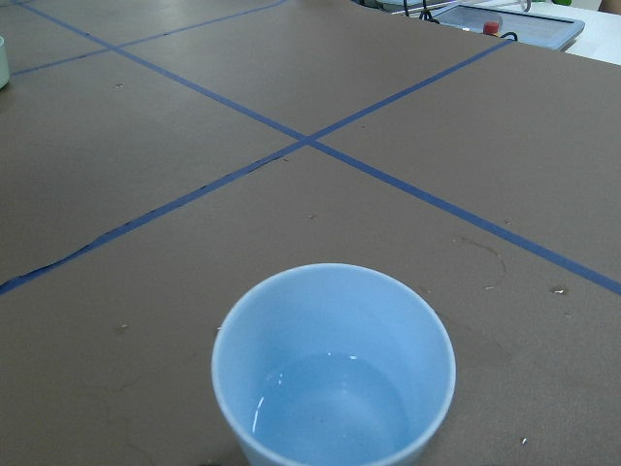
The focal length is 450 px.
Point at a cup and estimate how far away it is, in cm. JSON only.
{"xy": [333, 361], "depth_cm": 19.5}
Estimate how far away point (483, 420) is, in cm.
21.0
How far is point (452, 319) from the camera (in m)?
0.256
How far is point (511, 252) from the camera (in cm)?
29.7
